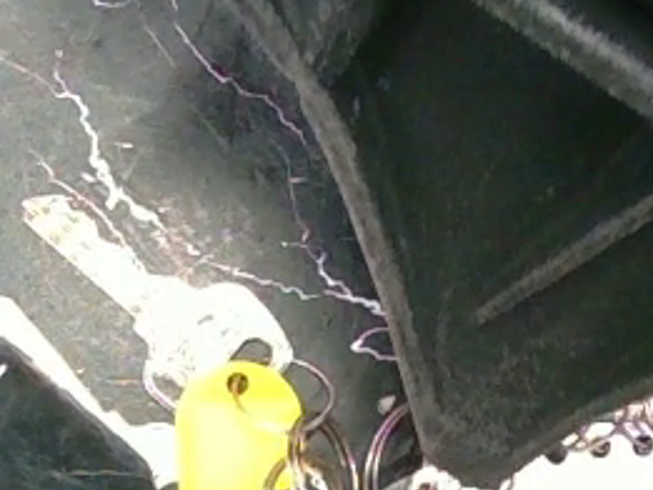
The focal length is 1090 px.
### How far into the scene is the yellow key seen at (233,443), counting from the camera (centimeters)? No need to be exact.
19

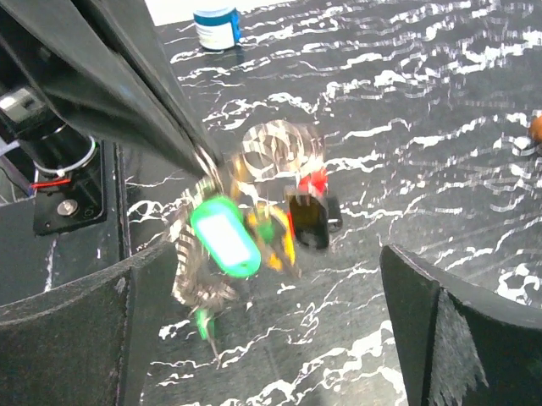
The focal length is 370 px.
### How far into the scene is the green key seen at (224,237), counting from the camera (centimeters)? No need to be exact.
18

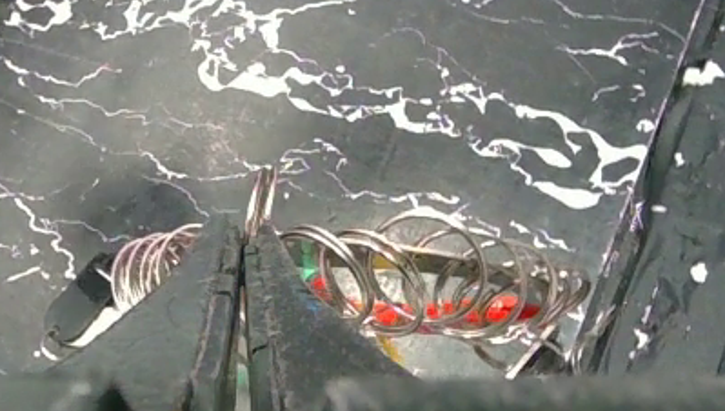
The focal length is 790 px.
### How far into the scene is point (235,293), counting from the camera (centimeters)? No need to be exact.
11

